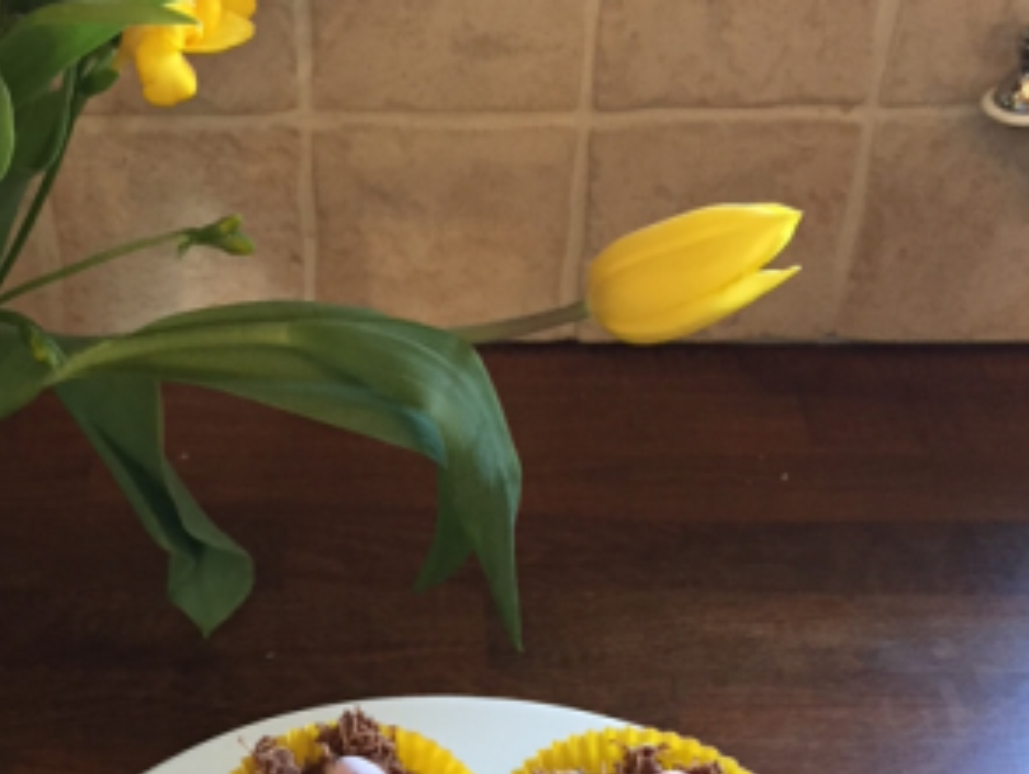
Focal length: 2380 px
how far is the yellow cupcake liner at (x=603, y=761) from the green leaf at (x=358, y=401) in real life
Measured point to point, the green leaf at (x=358, y=401) and the yellow cupcake liner at (x=603, y=761) are 12.4 centimetres apart.
what is distance of point (x=813, y=348) to the camera
Measured from the camera, point (x=813, y=348) is 83.6 centimetres away.
depth of the green leaf at (x=358, y=401)
The green leaf at (x=358, y=401) sits 62.0 centimetres from the camera.
Report the depth value at the yellow cupcake liner at (x=603, y=761).
The range from the camera to the yellow cupcake liner at (x=603, y=761) is 65.3 centimetres.
